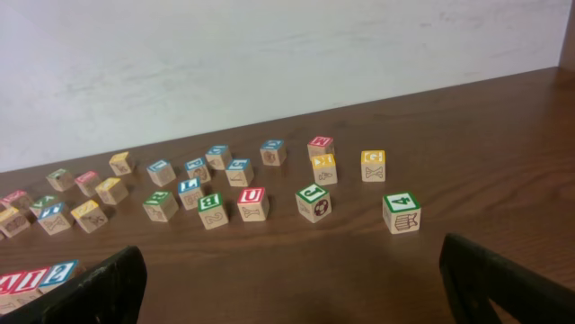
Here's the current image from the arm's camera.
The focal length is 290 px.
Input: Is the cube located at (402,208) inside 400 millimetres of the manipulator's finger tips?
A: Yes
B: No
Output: A
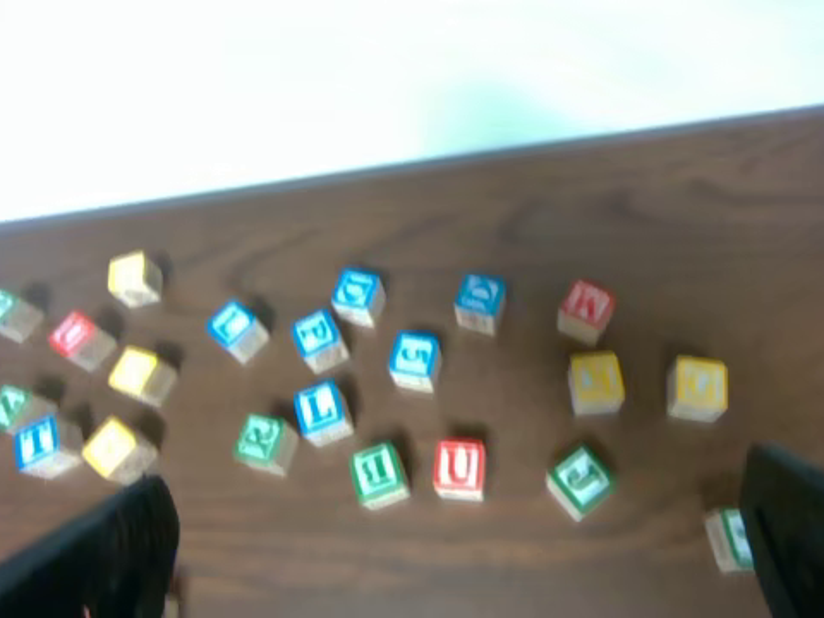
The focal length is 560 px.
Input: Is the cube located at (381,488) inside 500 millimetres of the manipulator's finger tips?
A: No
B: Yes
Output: B
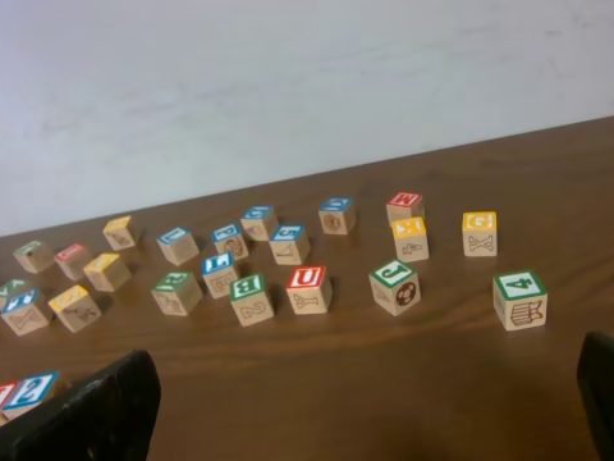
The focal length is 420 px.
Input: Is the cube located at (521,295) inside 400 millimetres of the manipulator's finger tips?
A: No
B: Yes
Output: B
